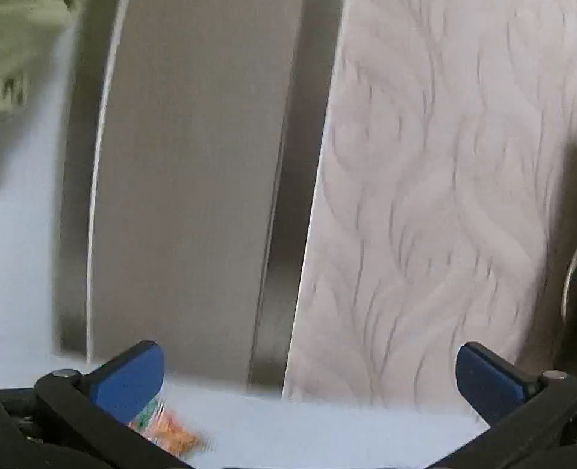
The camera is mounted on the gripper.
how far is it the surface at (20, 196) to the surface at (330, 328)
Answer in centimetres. 59.6 cm
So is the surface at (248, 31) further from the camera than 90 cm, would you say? Nope
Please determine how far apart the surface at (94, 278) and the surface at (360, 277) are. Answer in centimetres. 43.4 cm
